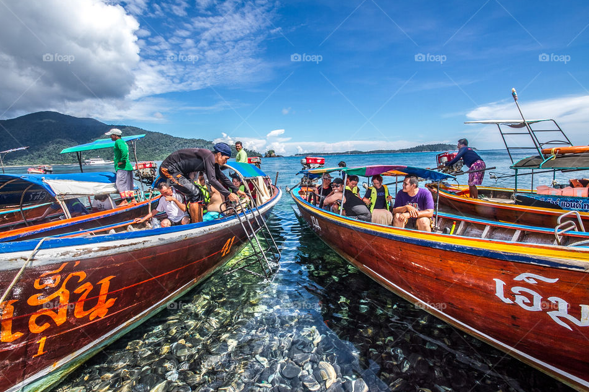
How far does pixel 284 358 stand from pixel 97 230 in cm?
406

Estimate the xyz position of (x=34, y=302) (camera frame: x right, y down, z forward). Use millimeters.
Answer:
(-2852, 1172, 2628)

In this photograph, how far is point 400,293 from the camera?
15.0ft

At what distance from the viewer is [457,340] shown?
3.68m

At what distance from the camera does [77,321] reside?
2.99m

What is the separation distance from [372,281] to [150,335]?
4.47 metres

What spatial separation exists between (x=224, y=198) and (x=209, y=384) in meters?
4.67

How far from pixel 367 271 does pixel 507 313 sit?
264 cm

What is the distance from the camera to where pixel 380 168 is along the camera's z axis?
5229 millimetres

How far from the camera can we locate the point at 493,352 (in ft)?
11.2

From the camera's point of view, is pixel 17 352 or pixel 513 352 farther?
pixel 513 352

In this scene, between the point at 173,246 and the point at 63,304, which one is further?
the point at 173,246

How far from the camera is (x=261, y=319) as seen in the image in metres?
4.35

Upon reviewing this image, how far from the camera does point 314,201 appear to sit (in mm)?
10423

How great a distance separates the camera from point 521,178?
85.5ft

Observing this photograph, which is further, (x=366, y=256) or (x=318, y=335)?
(x=366, y=256)

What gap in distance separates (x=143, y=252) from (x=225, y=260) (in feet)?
9.97

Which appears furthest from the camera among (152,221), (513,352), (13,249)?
(152,221)

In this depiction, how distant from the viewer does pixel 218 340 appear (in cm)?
380

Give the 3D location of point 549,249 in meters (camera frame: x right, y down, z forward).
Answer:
(2.76, 0.58, 2.60)

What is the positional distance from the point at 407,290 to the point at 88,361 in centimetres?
504

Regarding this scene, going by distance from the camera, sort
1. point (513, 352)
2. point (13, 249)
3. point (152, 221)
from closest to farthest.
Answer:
point (13, 249) < point (513, 352) < point (152, 221)

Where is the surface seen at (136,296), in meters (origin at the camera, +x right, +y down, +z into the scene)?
(-2.44, 1.56, 3.70)
